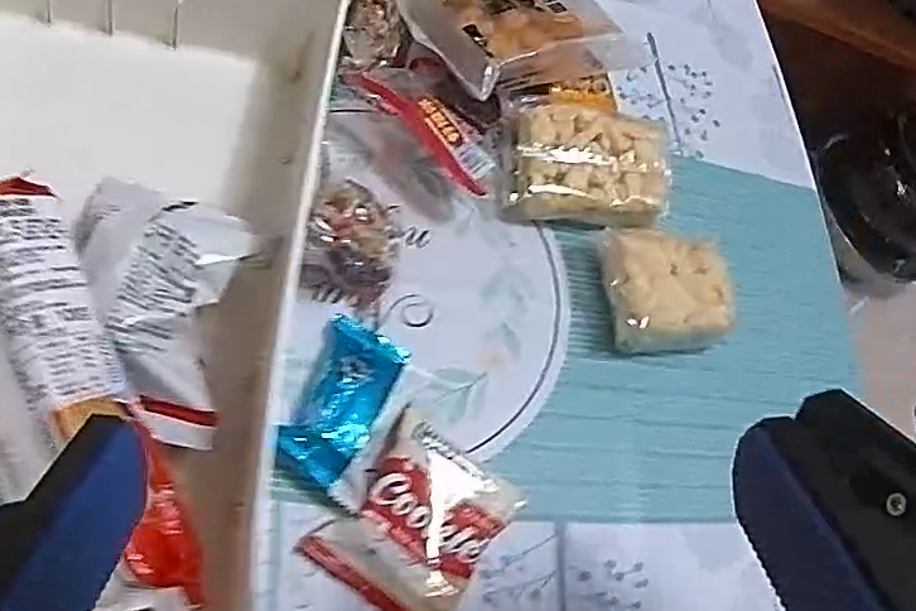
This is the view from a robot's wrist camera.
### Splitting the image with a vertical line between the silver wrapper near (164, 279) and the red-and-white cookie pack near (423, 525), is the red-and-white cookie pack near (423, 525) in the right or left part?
right

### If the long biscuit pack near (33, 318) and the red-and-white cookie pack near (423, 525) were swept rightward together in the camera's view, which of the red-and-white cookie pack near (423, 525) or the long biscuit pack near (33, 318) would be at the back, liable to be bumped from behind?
the long biscuit pack

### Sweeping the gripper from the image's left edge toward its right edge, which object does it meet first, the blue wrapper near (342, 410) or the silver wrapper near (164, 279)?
the silver wrapper

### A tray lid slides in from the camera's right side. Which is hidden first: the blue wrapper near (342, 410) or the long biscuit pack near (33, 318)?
the blue wrapper

